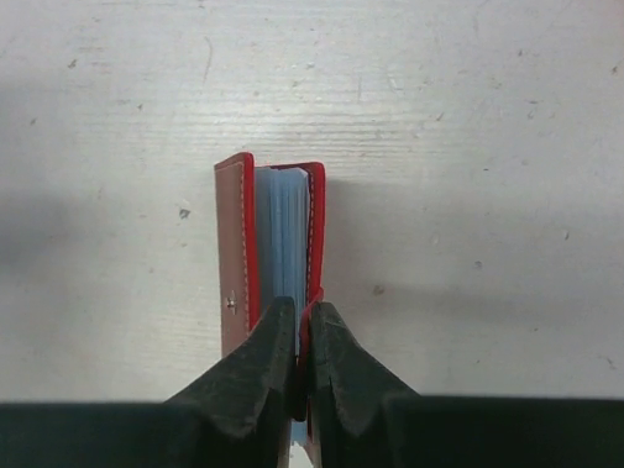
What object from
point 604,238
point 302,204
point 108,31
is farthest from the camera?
point 108,31

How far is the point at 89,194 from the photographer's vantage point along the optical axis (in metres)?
0.25

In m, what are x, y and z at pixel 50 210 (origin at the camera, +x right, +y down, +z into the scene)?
(-0.125, -0.011, 0.256)

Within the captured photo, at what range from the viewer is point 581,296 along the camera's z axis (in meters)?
0.22

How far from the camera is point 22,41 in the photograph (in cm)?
25.1

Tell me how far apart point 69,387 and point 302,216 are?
0.583 ft

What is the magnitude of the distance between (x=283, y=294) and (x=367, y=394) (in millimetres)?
81

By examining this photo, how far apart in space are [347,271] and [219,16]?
125 mm

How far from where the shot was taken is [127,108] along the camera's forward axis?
0.25 m

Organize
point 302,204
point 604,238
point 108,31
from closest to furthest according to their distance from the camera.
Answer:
point 302,204 < point 604,238 < point 108,31

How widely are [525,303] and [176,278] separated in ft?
0.51

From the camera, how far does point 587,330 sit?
0.738 feet

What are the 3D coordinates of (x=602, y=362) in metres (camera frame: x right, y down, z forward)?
(0.123, 0.055, 0.225)

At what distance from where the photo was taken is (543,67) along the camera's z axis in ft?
0.72

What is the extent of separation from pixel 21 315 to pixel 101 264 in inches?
2.03

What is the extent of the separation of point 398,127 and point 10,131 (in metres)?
0.18

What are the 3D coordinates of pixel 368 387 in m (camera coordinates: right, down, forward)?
(0.009, 0.024, 0.084)

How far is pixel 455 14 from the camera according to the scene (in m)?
0.22

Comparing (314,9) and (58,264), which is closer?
(314,9)

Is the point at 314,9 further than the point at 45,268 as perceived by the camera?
No

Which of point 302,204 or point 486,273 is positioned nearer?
point 302,204

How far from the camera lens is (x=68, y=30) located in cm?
24.7

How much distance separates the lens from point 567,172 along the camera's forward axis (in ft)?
0.73
